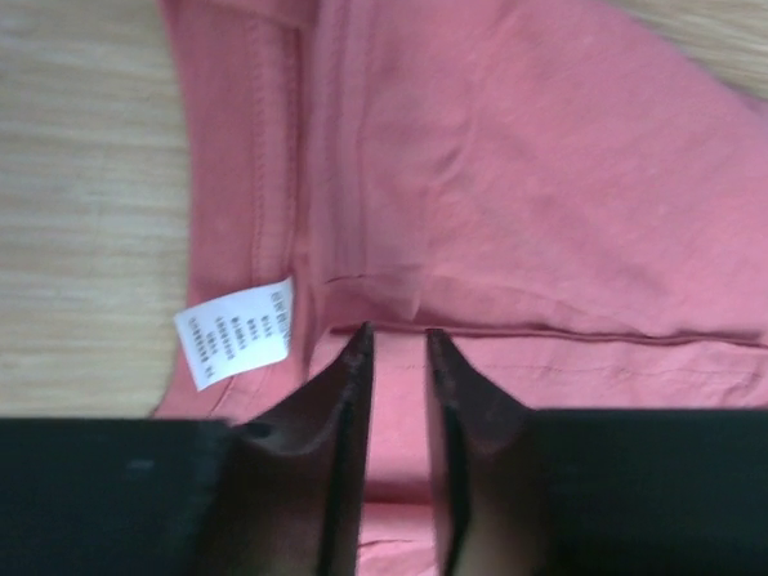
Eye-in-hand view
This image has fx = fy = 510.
What is the distance that the fingertips are from the salmon t-shirt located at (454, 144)?
Answer:
5.5 centimeters
